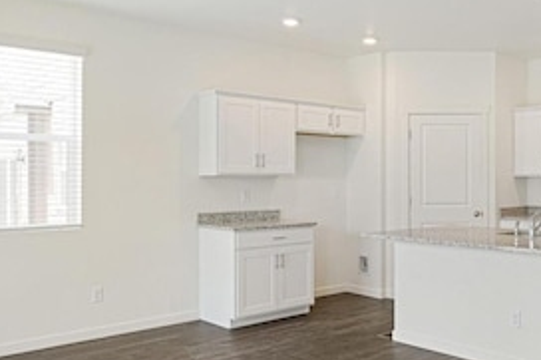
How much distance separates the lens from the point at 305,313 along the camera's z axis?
6067 millimetres

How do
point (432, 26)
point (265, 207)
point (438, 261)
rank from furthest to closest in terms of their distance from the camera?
point (265, 207) > point (432, 26) > point (438, 261)

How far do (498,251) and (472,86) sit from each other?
2.93m

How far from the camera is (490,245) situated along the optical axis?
410 centimetres

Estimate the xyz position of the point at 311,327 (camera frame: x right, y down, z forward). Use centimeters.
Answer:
(39, 131, 556)

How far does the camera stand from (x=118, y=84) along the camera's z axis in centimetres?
561

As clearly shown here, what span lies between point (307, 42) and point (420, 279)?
2.84 m

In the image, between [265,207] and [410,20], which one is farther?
[265,207]

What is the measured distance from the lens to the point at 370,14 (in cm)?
519

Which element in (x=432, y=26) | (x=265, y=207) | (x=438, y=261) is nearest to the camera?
(x=438, y=261)

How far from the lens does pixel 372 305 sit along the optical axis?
6.38m

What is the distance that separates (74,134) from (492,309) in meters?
3.58

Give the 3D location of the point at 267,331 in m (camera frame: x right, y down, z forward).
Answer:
(0.01, 1.31, 5.49)

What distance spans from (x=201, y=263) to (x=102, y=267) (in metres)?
0.91

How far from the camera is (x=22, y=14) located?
515 centimetres

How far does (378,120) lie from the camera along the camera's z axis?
6797mm

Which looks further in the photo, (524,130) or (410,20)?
(524,130)

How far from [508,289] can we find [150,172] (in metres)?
3.25

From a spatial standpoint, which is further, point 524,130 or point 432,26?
point 524,130

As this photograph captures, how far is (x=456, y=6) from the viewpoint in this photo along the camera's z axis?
4834mm

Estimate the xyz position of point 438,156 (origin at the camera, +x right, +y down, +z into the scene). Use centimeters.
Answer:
(185, -26, 659)

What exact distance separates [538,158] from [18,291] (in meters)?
5.08

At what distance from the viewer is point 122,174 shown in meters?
5.61
